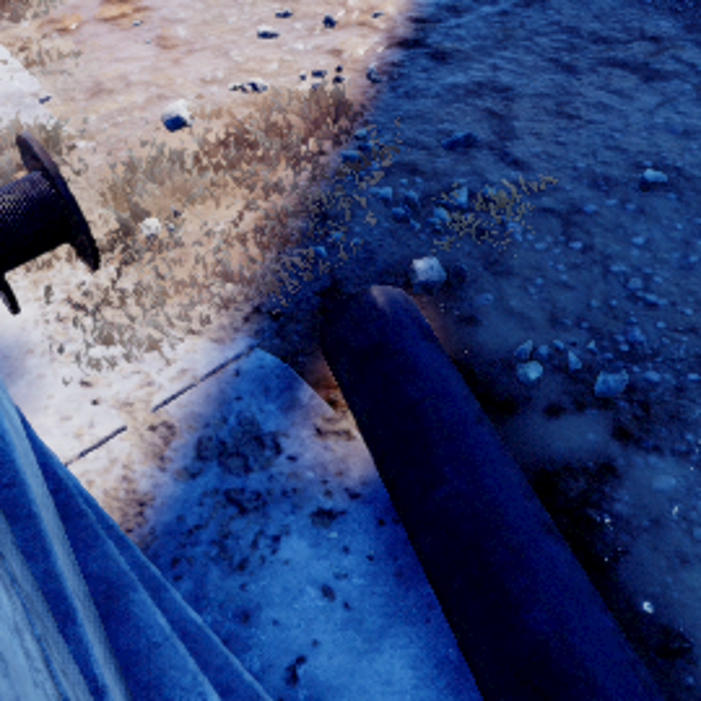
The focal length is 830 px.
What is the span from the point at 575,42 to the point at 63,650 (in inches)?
224

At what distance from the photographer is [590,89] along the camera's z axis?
5516 millimetres

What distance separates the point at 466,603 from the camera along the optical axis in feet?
9.23

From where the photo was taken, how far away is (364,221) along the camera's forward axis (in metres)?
4.63

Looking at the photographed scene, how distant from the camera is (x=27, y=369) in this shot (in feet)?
14.0

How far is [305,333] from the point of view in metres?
4.22

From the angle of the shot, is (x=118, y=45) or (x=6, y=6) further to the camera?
(x=6, y=6)

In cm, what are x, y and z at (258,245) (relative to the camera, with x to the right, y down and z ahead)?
(-53, -61, 460)

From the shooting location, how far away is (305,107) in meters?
5.36

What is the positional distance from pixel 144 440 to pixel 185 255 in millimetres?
1282

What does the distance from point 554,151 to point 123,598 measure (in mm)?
3937

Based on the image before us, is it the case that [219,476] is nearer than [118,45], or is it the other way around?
[219,476]

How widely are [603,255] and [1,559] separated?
3.61 meters

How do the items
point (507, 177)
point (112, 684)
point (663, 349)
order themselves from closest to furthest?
point (112, 684) → point (663, 349) → point (507, 177)

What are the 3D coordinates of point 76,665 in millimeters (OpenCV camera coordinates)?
(-526, 588, 1619)

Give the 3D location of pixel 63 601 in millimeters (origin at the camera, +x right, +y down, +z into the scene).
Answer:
(-591, 501, 1723)

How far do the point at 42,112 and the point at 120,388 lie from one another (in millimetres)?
3136

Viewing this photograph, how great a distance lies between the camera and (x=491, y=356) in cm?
399

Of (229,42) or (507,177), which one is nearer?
(507,177)

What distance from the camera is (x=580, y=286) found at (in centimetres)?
425

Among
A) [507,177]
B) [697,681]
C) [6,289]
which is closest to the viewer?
[697,681]

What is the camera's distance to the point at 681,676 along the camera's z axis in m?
2.95

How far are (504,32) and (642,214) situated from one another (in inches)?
91.4
